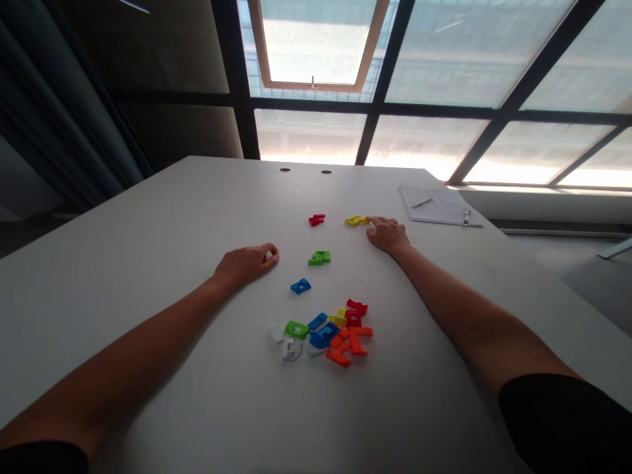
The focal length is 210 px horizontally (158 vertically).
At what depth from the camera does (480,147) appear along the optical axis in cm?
151.0

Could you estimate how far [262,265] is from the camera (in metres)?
0.416

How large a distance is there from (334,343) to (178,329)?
9.36 inches

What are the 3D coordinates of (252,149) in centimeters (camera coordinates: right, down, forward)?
(-45.3, -82.9, 145.4)

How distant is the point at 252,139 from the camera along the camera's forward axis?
4.589 ft

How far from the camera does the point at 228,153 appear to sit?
149.2 cm

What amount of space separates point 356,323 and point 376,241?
0.265m

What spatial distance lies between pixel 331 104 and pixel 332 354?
5.130ft

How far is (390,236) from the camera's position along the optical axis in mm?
502

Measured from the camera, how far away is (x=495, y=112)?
1.381 m

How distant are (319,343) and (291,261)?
0.224 meters

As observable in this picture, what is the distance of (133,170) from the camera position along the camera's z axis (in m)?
1.417

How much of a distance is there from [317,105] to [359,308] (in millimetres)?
1470

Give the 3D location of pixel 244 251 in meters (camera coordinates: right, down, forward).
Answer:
(-0.147, 0.041, 0.419)

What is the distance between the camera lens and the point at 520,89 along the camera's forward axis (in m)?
1.283

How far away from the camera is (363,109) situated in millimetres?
1265

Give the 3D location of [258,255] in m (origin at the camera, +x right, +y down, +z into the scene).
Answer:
(-0.119, 0.050, 0.422)
